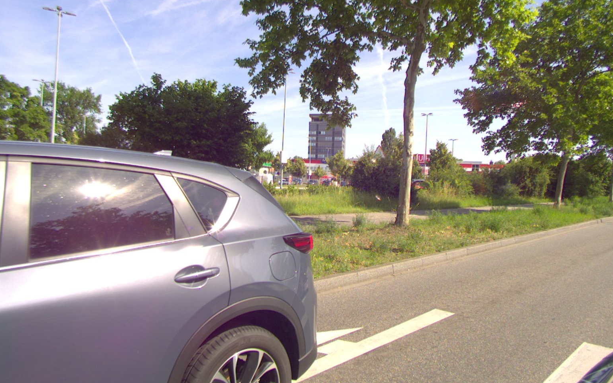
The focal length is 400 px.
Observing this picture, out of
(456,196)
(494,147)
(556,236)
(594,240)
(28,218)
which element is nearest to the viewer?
(28,218)

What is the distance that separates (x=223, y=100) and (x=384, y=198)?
1139 centimetres

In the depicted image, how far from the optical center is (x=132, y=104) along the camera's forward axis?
1291cm

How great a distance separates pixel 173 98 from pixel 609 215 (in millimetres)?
21202

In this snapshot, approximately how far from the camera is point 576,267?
786 cm

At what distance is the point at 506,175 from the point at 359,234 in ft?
96.0

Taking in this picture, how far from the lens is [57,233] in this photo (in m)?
2.79

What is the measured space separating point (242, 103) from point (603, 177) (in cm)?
6596

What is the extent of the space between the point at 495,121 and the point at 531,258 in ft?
52.4

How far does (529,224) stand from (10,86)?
33.7 m

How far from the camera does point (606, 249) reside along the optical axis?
10.3 metres

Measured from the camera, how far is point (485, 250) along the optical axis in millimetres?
9574

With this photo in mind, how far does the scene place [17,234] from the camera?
213 centimetres

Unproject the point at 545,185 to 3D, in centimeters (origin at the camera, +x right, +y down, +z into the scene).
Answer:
(2231, -56, 3912)

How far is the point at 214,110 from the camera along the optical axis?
14.8 meters

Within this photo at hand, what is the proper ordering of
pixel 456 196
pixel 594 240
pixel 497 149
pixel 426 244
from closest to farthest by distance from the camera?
pixel 426 244, pixel 594 240, pixel 497 149, pixel 456 196

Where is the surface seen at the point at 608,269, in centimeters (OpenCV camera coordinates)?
(552, 138, 776)

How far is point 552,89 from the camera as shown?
18.2 meters

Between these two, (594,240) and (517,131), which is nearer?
(594,240)

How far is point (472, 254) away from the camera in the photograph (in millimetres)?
9093

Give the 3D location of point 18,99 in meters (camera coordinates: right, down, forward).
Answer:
(-20.99, -6.46, 27.13)

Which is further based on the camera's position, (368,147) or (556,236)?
(368,147)

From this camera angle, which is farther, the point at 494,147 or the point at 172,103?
the point at 494,147
